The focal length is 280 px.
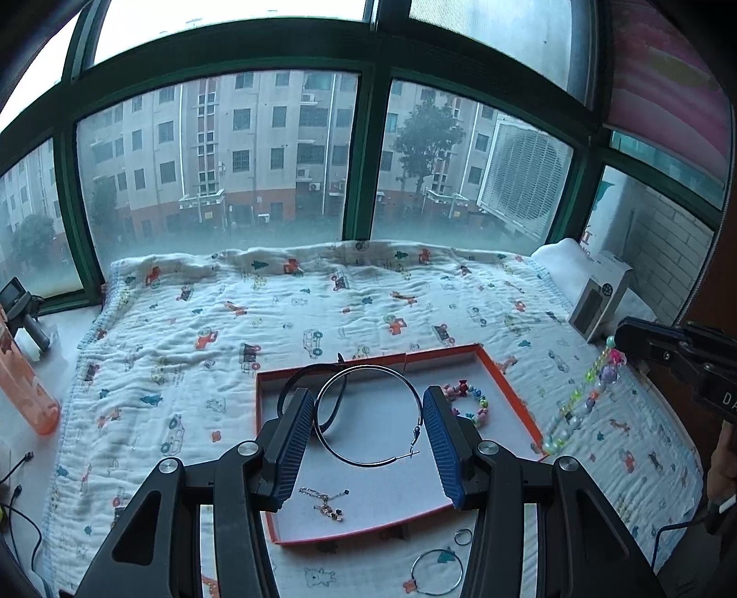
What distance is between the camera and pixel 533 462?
7.1 centimetres

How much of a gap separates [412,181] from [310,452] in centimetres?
50.8

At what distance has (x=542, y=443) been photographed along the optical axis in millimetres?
266

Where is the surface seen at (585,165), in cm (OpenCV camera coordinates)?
(59.2, -42.3, 51.8)

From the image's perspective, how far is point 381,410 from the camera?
31.5 centimetres

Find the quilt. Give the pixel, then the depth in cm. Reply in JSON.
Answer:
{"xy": [323, 322], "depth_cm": 42.2}

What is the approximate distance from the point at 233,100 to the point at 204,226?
244 mm

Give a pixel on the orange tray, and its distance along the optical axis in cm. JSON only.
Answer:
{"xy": [511, 395], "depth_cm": 31.8}

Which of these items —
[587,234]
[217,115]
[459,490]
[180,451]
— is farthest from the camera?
[587,234]

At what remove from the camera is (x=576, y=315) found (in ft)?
1.574

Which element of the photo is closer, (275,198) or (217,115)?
(217,115)

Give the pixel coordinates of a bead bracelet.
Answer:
[475, 405]

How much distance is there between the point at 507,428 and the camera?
0.304 meters

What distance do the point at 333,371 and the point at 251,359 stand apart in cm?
11.8

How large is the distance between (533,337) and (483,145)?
41.6 centimetres

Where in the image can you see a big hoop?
(369, 416)

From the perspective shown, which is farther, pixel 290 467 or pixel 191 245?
pixel 191 245

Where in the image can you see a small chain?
[327, 499]

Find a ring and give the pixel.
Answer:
[463,537]

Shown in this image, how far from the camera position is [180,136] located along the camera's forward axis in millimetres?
332

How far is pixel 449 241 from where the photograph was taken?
0.636 meters

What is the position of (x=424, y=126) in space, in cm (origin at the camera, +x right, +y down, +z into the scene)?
(10.6, -37.1, 44.2)

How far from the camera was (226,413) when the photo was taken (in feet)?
0.929
